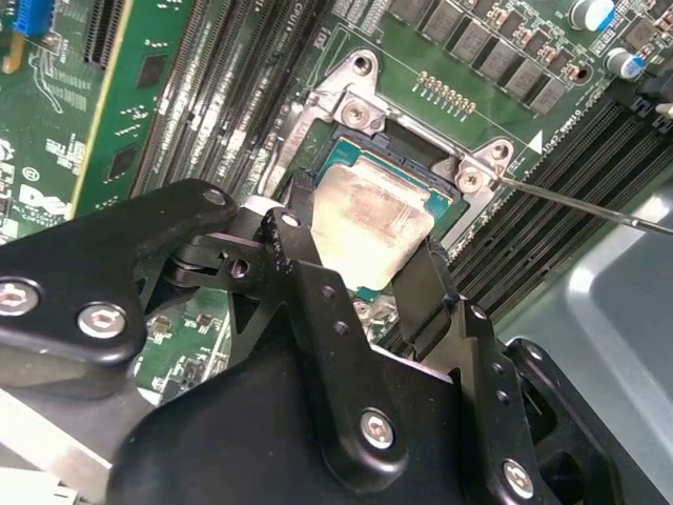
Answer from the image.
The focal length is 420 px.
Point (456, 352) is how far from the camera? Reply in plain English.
Point (456, 352) appears at a camera distance of 10.3 centimeters.
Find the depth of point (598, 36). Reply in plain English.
As far as I can tell, point (598, 36) is 12.3 centimeters from the camera.
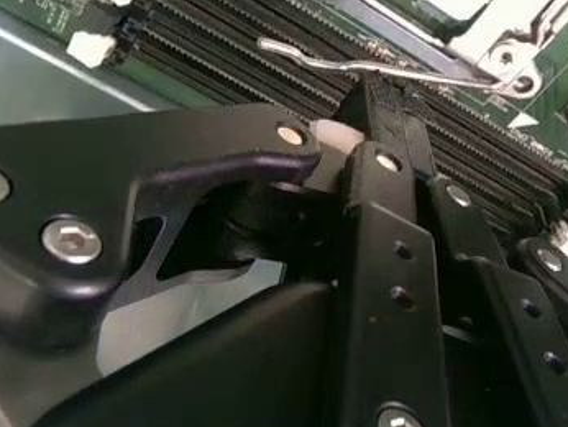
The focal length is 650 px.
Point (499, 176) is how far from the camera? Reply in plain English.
Point (499, 176) appears at a camera distance of 19.6 centimeters.
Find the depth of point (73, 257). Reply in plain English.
As far as I can tell, point (73, 257) is 7.1 centimeters from the camera.
